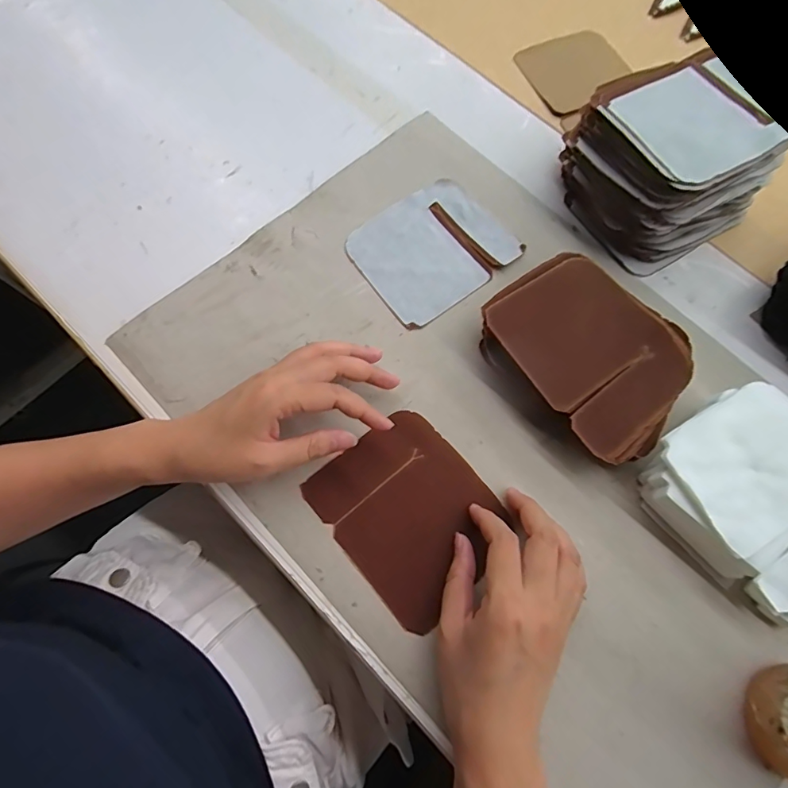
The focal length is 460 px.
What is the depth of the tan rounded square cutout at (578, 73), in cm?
48.6
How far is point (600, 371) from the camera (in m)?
0.34
